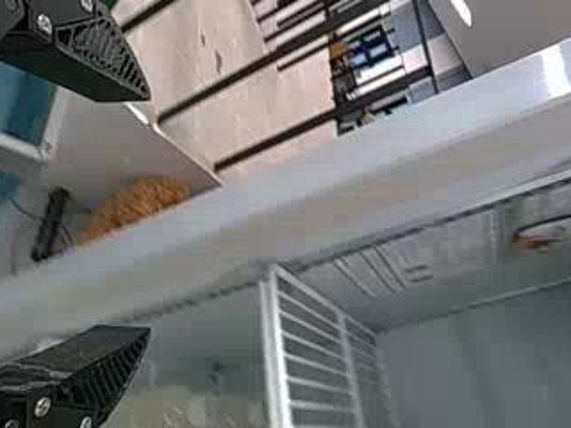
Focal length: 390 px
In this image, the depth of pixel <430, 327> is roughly 55.3 cm.
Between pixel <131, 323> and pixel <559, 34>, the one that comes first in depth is pixel <131, 323>.
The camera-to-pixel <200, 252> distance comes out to 31.2 cm.
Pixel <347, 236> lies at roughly 31.2 cm from the camera.
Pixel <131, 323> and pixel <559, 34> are 462.9 cm apart.
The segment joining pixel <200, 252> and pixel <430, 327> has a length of 39.0 cm.
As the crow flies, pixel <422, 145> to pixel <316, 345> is 21.2 cm.
